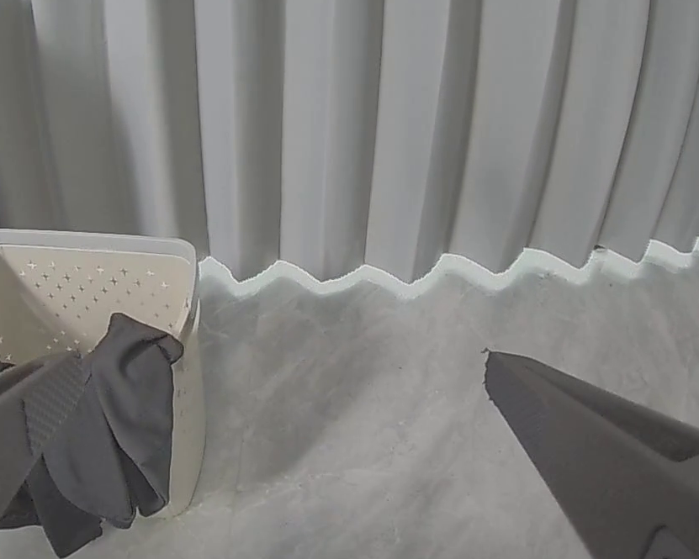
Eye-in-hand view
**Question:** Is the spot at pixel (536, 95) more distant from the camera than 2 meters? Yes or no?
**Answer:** no

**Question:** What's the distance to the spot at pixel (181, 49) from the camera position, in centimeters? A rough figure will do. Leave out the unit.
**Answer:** 74

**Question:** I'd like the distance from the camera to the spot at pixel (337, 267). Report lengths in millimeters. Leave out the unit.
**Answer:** 1059

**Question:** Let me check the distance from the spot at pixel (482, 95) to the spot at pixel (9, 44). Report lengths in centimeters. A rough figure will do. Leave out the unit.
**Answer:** 107

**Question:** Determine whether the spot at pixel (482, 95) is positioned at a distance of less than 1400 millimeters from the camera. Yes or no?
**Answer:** yes

